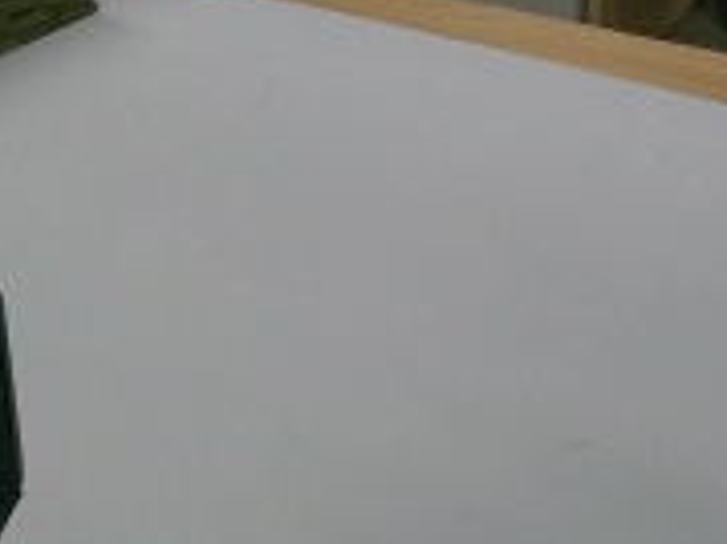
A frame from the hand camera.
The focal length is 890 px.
The distance between the camera and pixel (513, 274) comes out to 32.3cm.
Measured from the camera, pixel (46, 99) is 46.2cm away.
A straight line from pixel (460, 34) to pixel (245, 541) would be 37.3cm long.
From the lens, pixel (497, 343) is about 29.5cm away.
